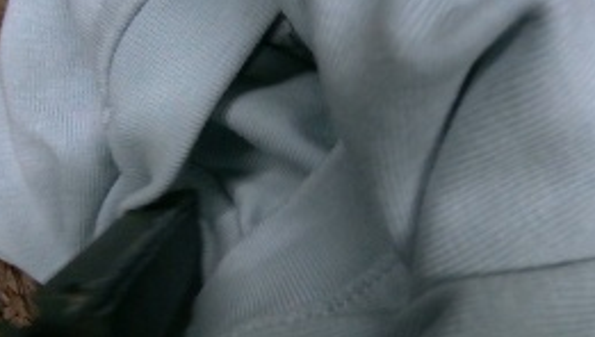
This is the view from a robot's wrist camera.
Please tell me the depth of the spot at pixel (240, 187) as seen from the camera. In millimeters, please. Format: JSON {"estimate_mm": 94}
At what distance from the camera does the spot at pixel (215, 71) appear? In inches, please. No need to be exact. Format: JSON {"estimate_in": 3}
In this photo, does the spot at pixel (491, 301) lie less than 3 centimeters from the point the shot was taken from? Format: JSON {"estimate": false}
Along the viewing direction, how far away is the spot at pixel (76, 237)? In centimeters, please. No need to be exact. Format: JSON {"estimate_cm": 10}
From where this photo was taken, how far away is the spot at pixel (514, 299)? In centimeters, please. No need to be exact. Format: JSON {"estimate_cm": 6}
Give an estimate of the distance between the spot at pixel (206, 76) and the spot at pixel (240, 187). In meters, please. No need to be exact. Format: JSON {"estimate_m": 0.02}
